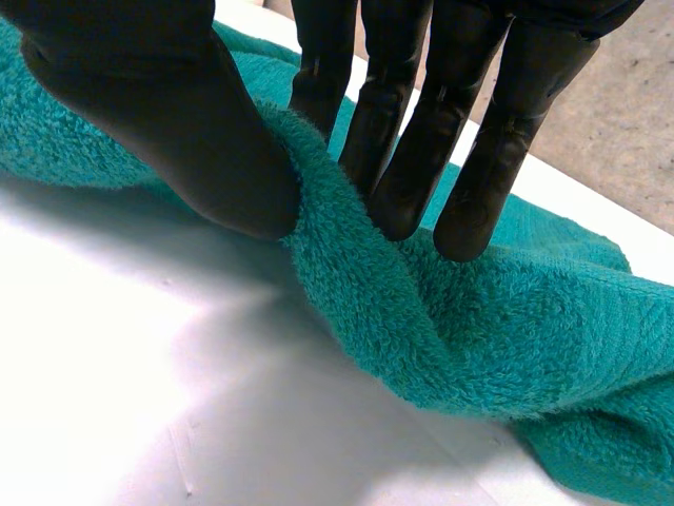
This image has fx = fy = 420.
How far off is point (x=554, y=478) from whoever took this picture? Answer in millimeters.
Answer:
155
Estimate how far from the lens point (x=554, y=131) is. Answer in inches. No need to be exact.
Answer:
23
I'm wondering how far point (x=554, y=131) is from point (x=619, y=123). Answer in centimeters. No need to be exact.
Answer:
8
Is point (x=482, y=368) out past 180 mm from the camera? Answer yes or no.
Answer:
no
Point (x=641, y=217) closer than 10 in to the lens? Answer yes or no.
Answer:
no
